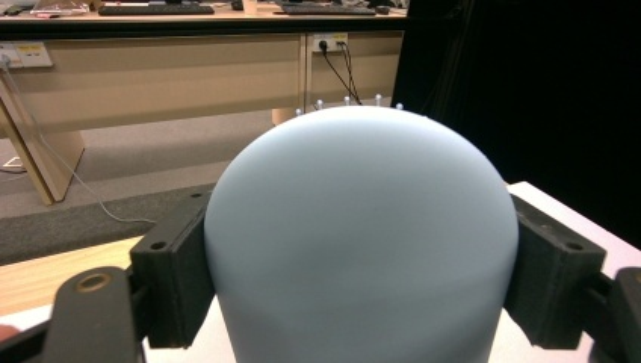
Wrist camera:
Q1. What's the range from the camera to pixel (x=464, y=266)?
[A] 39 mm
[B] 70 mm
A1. [B]

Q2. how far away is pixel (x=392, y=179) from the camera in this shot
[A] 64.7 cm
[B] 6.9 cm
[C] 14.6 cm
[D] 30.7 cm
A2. [B]

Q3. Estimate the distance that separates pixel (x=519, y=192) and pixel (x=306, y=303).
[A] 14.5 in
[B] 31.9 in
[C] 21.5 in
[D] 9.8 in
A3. [C]

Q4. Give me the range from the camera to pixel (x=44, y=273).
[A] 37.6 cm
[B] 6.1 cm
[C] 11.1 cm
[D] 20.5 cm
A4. [A]

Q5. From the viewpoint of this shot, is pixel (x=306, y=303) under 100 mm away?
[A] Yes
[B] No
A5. [A]

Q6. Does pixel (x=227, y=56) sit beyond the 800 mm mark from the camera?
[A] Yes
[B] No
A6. [A]

